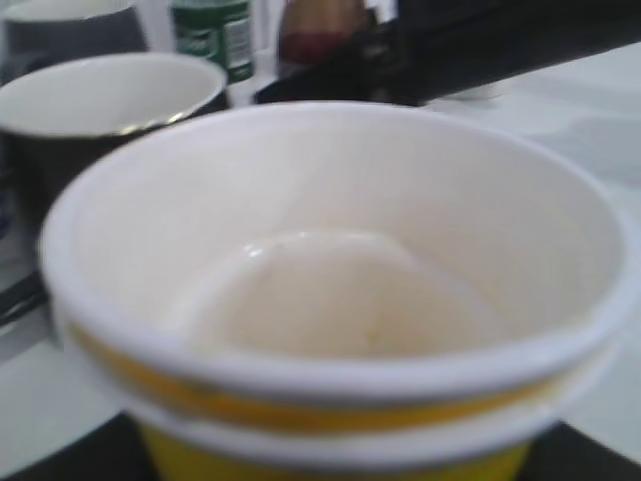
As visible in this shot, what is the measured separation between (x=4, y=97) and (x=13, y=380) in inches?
3.97

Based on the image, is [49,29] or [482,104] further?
[482,104]

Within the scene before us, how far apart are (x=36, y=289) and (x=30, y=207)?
3.6cm

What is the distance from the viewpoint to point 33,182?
15.0 cm

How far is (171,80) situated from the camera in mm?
194

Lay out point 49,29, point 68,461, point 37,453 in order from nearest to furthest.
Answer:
point 68,461 → point 37,453 → point 49,29

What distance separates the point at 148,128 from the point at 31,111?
76 mm

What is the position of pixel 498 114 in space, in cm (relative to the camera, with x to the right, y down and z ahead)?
(12.9, -7.9, 35.9)

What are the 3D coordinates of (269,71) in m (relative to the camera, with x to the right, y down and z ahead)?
(-0.046, -0.138, 0.449)

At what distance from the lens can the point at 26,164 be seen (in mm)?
147

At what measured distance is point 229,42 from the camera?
349 mm

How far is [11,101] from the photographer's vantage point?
17.9 centimetres

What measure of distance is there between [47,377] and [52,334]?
22mm

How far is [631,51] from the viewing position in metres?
0.474

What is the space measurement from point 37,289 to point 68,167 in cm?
5.8

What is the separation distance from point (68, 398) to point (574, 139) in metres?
0.315

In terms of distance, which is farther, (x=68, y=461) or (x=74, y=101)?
(x=74, y=101)

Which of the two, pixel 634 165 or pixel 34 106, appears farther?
pixel 634 165

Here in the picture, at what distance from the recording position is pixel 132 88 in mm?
200

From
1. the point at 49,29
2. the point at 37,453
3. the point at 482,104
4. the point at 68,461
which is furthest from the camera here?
the point at 482,104

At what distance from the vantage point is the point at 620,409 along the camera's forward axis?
161 millimetres

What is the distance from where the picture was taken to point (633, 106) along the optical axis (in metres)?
0.364

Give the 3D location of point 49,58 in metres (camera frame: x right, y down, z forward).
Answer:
(-0.151, -0.092, 0.278)
